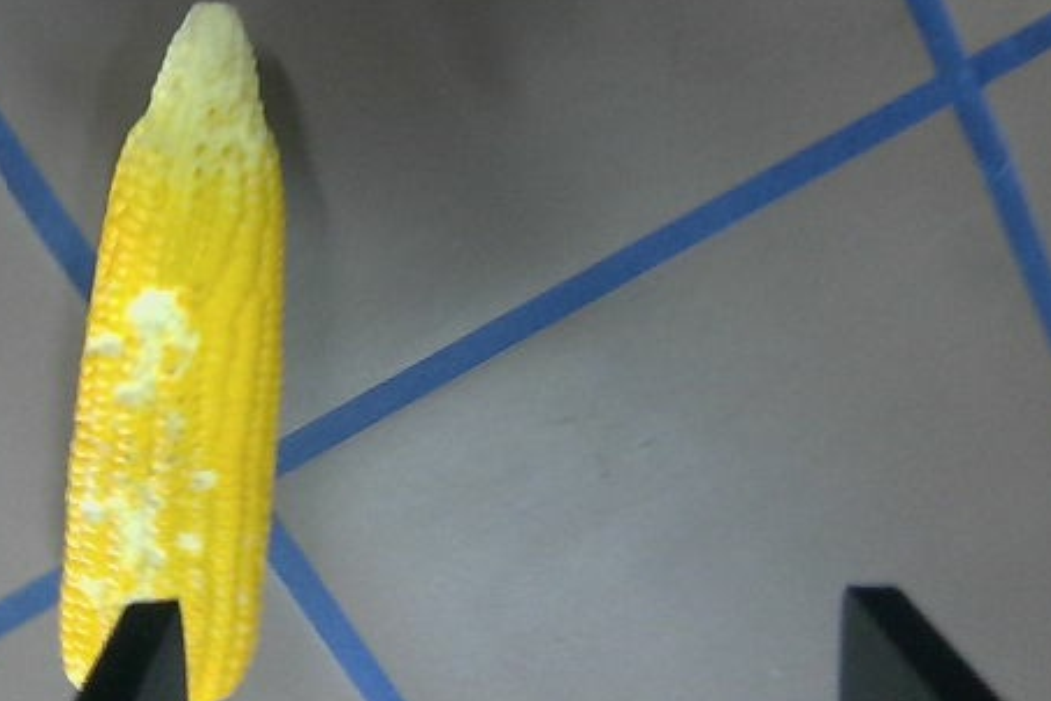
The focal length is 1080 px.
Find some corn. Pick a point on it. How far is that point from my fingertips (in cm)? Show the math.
Where the fingertips would meet: pixel (505, 617), depth: about 16.0 cm
Corn: pixel (186, 393), depth: about 25.9 cm
Ahead = object depth - fingertip depth = 25.9 - 16.0 = 9.9 cm
Right of the fingertips: about -6.9 cm
Down from the fingertips: about -1.9 cm
Straight-line distance = sqrt(ahead^2 + right^2 + down^2) = sqrt(9.9^2 + (-6.9)^2 + (-1.9)^2) = 12.2 cm
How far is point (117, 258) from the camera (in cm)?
25.8
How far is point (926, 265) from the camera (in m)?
0.326
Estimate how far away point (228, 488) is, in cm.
26.7
